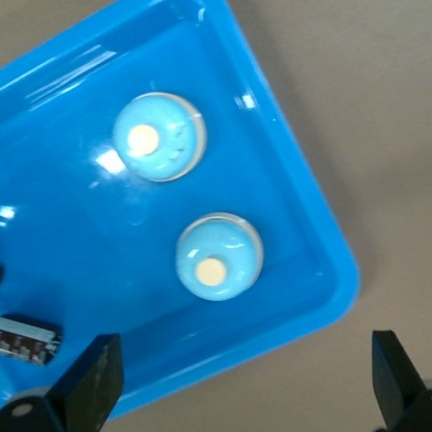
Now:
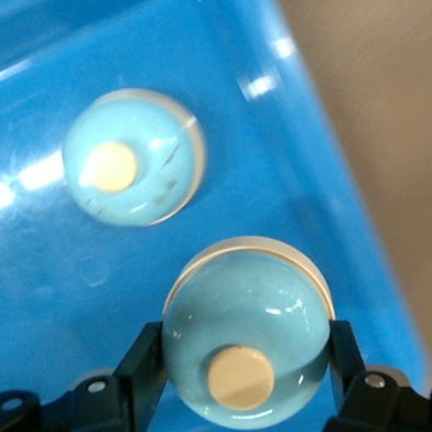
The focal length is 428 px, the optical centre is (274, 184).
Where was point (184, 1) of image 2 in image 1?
[189, 30]
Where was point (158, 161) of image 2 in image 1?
[171, 136]
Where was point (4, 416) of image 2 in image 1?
on the gripper
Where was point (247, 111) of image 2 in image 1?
[233, 102]
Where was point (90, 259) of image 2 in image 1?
[134, 204]
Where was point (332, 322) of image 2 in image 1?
on the gripper
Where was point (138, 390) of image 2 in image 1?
on the gripper
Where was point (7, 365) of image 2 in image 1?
[83, 275]
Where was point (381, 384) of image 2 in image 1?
on the gripper
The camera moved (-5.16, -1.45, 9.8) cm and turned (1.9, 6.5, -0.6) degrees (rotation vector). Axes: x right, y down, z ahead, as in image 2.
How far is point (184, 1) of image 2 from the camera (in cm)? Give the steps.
Match in image 1: (189, 30)
Lens distortion: small
With the camera's turn undone = (189, 30) rotated by (-1.9, -6.5, 0.6) degrees = (140, 40)
Shift in x = 140 - 184 = -44 px
Pixels from centre = 140 - 274 = -134 px
Depth = (focal length · move right - pixels from centre · move ahead) / shift = (428 · (-5.16) - (-134) · 9.8) / (-44) = (-2208.48 - (-1313.2)) / (-44) = -895.28 / (-44) = 20.3 cm
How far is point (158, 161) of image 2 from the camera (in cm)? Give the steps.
Match in image 1: (171, 136)
Lens distortion: small
With the camera's turn undone = (171, 136) rotated by (-1.9, -6.5, 0.6) degrees = (119, 148)
Shift in x = 119 - 158 = -39 px
Pixels from centre = 119 - 274 = -155 px
Depth = (focal length · move right - pixels from centre · move ahead) / shift = (428 · (-5.16) - (-155) · 9.8) / (-39) = (-2208.48 - (-1519)) / (-39) = -689.48 / (-39) = 17.7 cm
